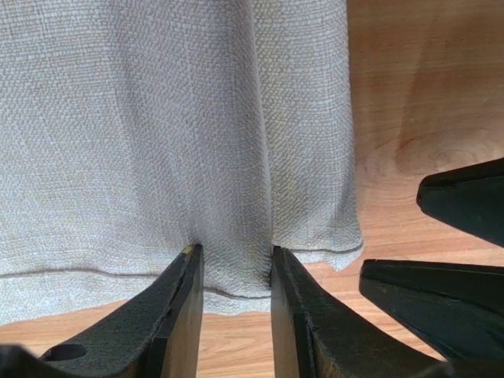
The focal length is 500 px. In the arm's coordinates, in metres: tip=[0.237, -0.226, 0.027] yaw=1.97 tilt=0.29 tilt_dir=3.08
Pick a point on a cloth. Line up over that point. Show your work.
Cloth: at (47, 87)
Going straight down, the gripper lands at: (234, 244)
Gap right in the picture ≈ -0.048 m
Gap up in the picture ≈ 0.050 m
Picture right, in the arm's axes = (cos(yaw), sin(yaw)) = (cos(1.97), sin(1.97)) = (-0.389, 0.921)
Picture up, in the arm's axes = (-sin(yaw), cos(yaw)) = (-0.921, -0.389)
Move = gap right · picture right + gap up · picture up = -0.048 · (-0.389, 0.921) + 0.050 · (-0.921, -0.389) = (-0.027, -0.064) m
Goal = tip + move = (0.237, -0.226) + (-0.027, -0.064) = (0.210, -0.290) m
Distance to move = √((-0.027)² + (-0.064)²) = 0.069 m
Lined up before the move (within 0.02 m)? 0.069 ≥ 0.02, so no
